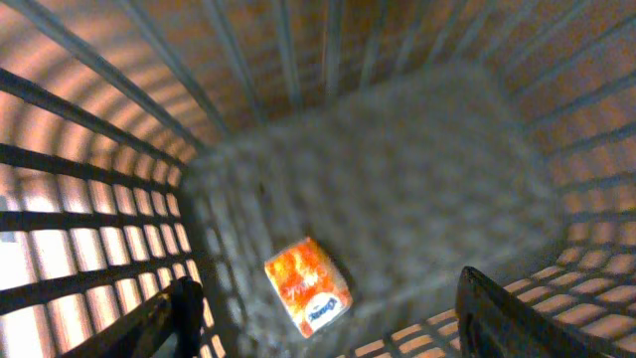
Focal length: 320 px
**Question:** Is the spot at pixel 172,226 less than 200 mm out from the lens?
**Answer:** nope

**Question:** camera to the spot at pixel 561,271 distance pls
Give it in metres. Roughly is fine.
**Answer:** 0.30 m

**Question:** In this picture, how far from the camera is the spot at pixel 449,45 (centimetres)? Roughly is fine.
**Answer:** 31 cm

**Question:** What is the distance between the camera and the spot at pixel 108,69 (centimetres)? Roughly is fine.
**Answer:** 18 cm

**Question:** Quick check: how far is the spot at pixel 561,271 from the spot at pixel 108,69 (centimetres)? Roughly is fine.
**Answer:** 39 cm

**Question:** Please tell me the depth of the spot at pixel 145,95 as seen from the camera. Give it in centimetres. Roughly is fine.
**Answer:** 21 cm

